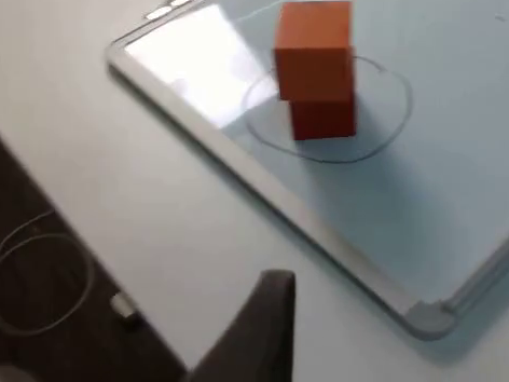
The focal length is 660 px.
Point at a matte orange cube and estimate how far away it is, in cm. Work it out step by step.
Location: (314, 52)
Opposite edges: (313, 1), (313, 100)
Apparent size = 100 - 1 = 99 px
Real size ≈ 6.9 cm
Depth = focal length × real size / apparent size = 660 × 6.9 / 99 = 46.0 cm
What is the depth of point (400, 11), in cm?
61.6
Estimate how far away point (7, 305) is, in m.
1.396
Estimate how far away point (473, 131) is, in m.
0.514
